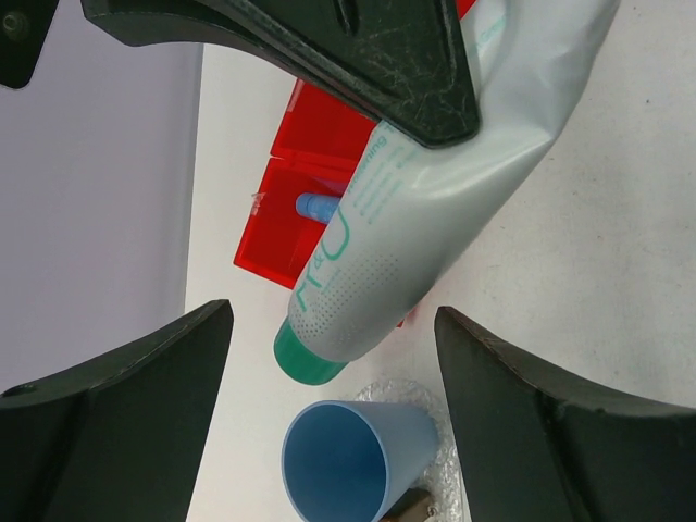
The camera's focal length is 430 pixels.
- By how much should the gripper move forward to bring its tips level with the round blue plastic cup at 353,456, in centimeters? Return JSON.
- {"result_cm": 2.4}
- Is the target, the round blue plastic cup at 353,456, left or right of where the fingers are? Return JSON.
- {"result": "right"}
